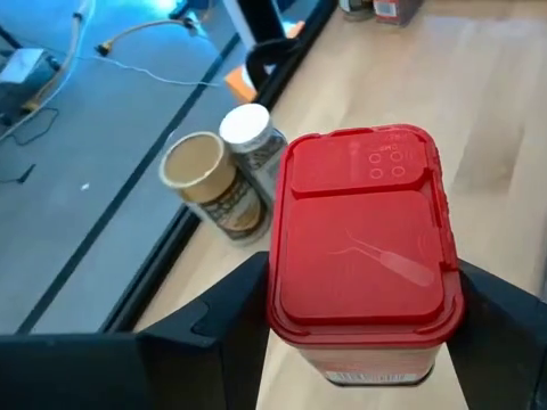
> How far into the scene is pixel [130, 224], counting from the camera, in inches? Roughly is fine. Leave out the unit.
69
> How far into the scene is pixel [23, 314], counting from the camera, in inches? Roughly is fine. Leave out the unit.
66
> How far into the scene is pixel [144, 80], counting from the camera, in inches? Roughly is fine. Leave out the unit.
94
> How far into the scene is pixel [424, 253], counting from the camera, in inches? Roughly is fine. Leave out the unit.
3
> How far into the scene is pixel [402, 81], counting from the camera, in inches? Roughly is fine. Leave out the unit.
17
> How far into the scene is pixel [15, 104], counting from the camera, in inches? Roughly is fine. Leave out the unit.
107
